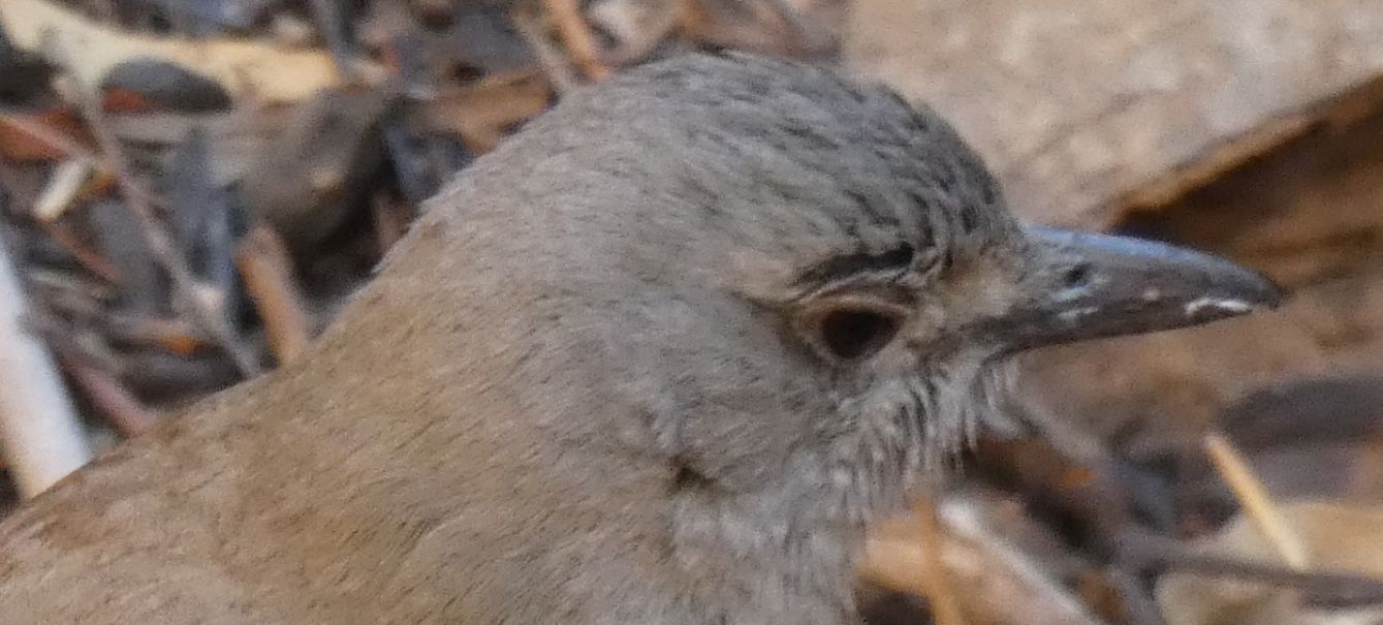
Operator: What's the distance to the twig located at (165, 244) from the camera position? In inches, please. Leave out the unit.
Robot: 7.8
